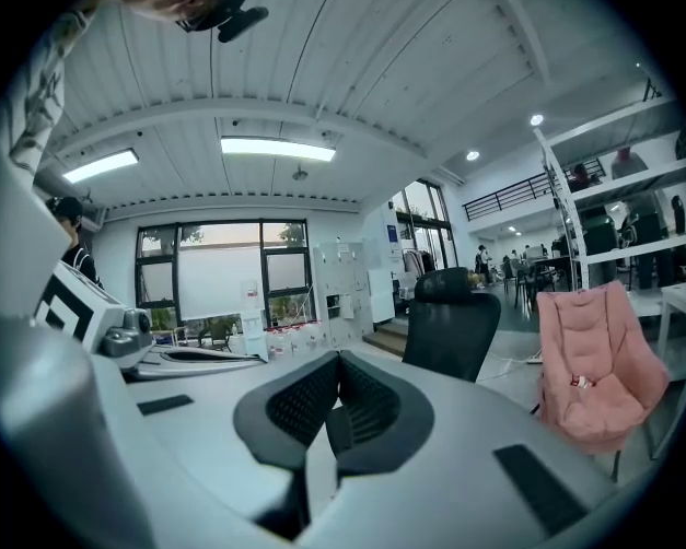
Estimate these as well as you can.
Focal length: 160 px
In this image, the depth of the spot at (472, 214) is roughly 4.87 m.
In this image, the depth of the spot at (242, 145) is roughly 1.21 m.
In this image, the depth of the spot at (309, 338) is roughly 2.63 m.
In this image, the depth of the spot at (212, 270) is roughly 2.64 m.
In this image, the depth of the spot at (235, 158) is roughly 1.72 m.
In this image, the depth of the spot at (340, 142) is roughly 1.82 m.
